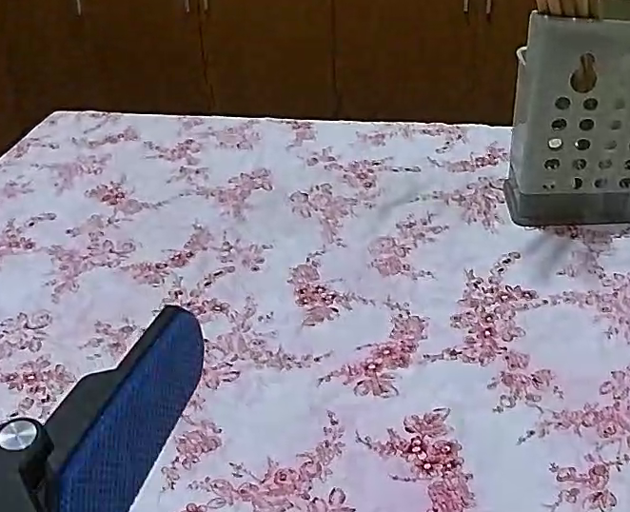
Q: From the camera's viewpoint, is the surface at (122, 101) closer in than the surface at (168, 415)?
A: No.
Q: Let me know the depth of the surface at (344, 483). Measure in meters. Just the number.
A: 0.235
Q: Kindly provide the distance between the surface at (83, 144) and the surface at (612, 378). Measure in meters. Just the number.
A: 0.462
